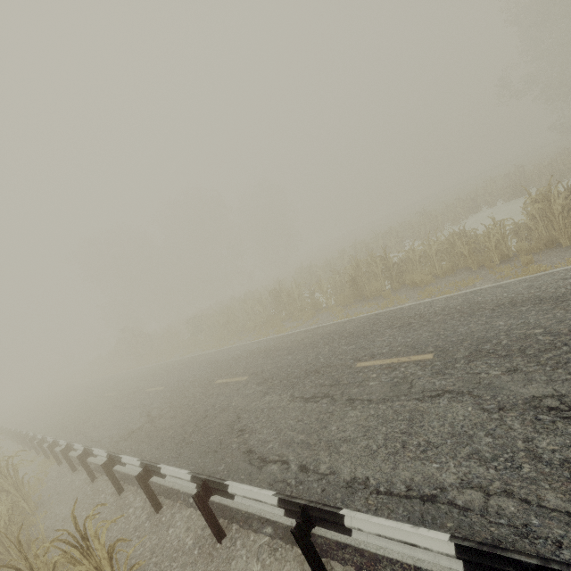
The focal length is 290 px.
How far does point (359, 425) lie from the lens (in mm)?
5027

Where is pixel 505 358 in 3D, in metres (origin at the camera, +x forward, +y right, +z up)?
(4.88, 3.76, -1.24)

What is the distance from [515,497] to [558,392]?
171 centimetres

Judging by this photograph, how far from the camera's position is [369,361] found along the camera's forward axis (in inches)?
269

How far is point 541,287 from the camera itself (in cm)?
660

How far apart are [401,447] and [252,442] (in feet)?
10.5

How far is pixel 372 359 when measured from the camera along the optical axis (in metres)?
6.86

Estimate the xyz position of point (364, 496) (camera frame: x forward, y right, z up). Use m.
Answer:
(3.79, 1.05, -2.80)

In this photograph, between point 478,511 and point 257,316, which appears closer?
point 478,511

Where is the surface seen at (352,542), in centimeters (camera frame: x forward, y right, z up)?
(336, 79, -303)

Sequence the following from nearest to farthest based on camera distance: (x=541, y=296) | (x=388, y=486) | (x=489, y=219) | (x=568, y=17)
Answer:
(x=388, y=486) < (x=541, y=296) < (x=489, y=219) < (x=568, y=17)

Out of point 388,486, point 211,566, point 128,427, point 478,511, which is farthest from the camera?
point 128,427

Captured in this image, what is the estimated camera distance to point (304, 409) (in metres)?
6.21

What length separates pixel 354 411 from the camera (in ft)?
17.7

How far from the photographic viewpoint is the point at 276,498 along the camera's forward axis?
354cm

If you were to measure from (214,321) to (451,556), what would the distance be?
58.7 ft

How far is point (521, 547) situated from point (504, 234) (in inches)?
381

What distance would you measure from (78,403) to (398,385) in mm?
21776

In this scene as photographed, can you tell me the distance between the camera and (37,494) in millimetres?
9102

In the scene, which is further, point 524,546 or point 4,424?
point 4,424

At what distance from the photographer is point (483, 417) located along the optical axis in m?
4.03

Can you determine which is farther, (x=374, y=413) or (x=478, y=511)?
(x=374, y=413)
